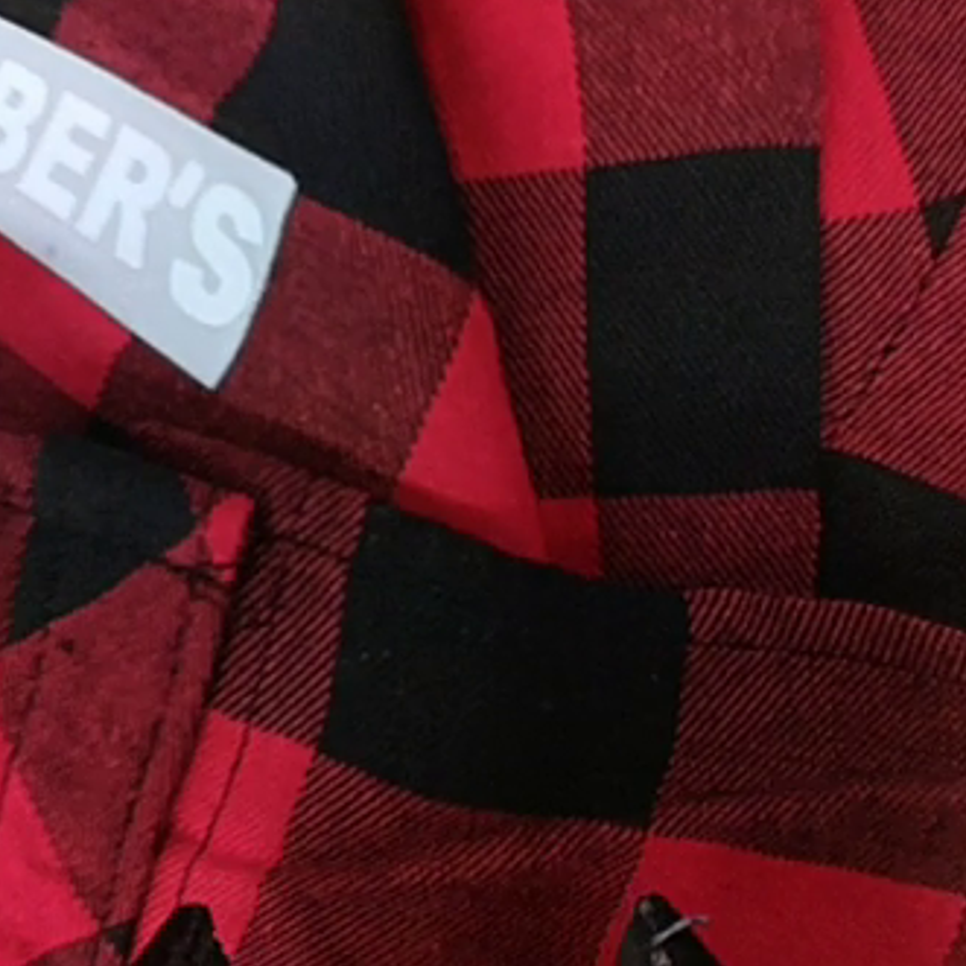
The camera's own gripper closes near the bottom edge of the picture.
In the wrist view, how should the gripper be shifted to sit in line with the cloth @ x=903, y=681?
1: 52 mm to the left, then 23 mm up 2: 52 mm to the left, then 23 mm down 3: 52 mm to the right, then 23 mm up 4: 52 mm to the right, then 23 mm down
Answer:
3
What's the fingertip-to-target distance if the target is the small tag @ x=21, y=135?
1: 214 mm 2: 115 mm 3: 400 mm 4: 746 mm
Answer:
2
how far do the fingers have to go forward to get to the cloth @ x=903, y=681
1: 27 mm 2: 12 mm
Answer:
2
